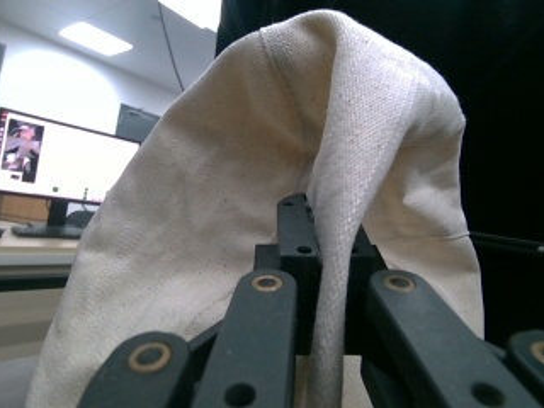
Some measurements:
relative depth the spot at pixel (264, 209) wrt the spot at pixel (398, 288): 10 centimetres
distance from camera to the fabric at (269, 196): 17 centimetres
spatial distance the fabric at (269, 196) to the spot at pixel (181, 232): 4 centimetres
the spot at pixel (14, 94) to the spot at pixel (116, 21) straight line: 113 centimetres
farther of the spot at pixel (14, 94) and the spot at pixel (247, 203): the spot at pixel (14, 94)
lens-to-spot at pixel (181, 232) distance: 16 centimetres
camera range to the spot at pixel (116, 21): 350 centimetres
the spot at pixel (264, 209) to the spot at pixel (352, 291) straight line: 9 centimetres
